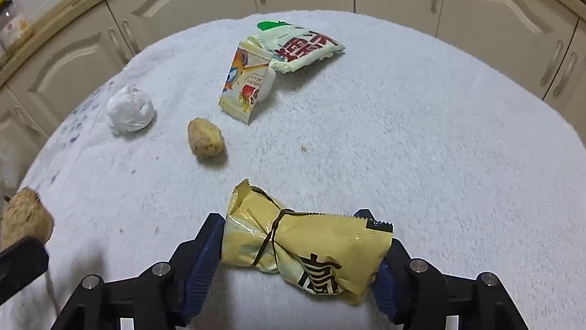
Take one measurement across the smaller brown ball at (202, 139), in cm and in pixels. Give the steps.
True size ≈ 2.2 cm
Opposite edges: (189, 145), (221, 132)
Size in the image = sqrt((221 - 189)^2 + (145 - 132)^2) = 35 px
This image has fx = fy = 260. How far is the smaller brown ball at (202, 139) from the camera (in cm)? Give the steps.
Distance = focal length * true size / size in the image = 260 * 2.2 / 35 = 16.3 cm
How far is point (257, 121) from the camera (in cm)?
17.5
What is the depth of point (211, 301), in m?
0.107
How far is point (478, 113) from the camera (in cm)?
15.0
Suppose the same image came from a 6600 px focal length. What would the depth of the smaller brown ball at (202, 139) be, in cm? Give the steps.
Distance = focal length * true size / size in the image = 6600 * 2.2 / 35 = 414.9 cm
